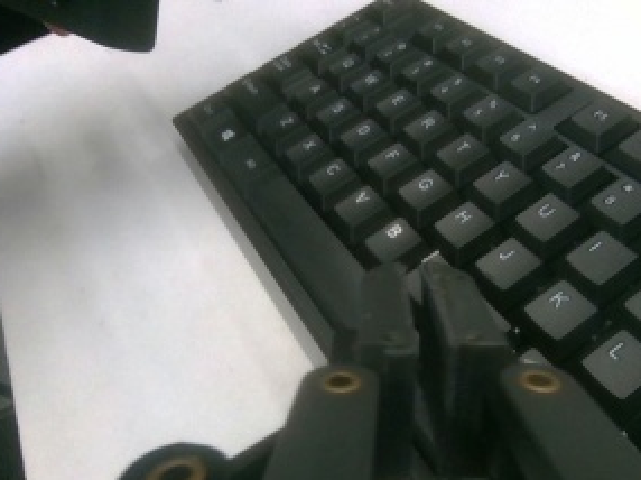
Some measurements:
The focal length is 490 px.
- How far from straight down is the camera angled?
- 42°.
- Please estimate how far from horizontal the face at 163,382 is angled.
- 0°.
